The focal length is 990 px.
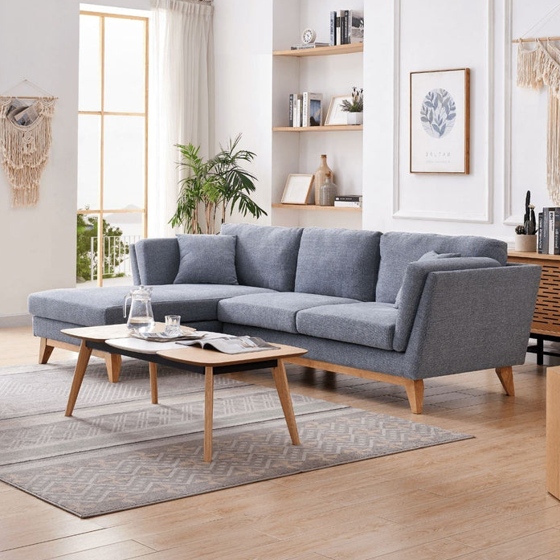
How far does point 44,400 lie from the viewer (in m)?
5.07

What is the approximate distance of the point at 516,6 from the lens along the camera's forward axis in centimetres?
637

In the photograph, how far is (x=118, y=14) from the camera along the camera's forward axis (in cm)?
841

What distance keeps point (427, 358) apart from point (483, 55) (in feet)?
8.54

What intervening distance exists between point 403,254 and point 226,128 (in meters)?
3.42

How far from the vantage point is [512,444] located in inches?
168

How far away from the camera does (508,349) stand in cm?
527

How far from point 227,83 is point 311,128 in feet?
3.70

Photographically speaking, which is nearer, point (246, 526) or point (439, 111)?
point (246, 526)

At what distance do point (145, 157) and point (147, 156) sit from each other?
0.02m

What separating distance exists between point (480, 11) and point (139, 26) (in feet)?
10.9

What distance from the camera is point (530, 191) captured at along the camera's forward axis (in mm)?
6344

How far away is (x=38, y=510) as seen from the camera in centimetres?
338

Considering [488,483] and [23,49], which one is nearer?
[488,483]

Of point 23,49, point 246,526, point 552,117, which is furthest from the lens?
point 23,49

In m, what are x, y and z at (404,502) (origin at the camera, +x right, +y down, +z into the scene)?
(0.44, 0.78, 3.48)

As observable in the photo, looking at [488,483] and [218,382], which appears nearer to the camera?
[488,483]

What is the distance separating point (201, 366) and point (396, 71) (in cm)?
385

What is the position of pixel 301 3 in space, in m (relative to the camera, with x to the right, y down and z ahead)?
(0.18, -2.33, 8.37)

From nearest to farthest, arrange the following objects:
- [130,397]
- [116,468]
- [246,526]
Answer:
[246,526]
[116,468]
[130,397]

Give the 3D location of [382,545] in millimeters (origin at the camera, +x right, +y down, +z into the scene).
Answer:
(317, 817, 3053)

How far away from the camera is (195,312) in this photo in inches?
236

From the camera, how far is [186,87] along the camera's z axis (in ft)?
28.1
